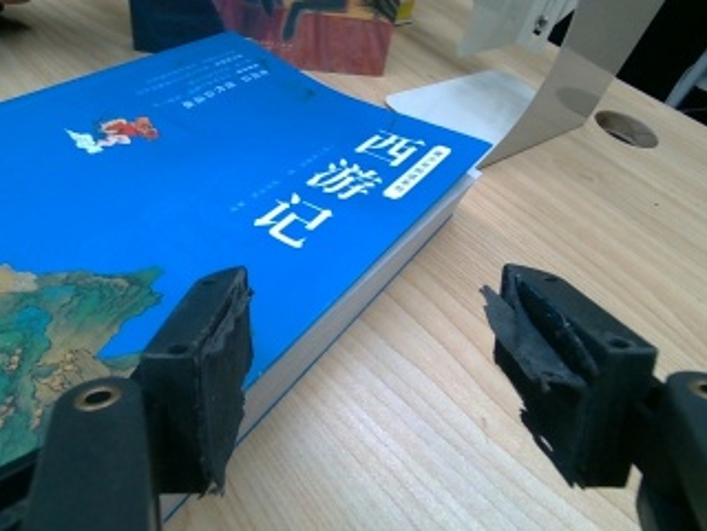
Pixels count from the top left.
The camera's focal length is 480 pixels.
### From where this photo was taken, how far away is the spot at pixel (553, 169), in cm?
31.3cm

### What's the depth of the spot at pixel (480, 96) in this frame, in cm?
35.4cm

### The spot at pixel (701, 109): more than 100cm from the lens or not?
yes

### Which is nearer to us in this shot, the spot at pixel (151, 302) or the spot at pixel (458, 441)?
the spot at pixel (151, 302)

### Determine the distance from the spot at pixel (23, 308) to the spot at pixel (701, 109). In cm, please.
222.5cm

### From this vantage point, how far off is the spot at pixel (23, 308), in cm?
13.5cm

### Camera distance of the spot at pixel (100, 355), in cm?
13.0cm

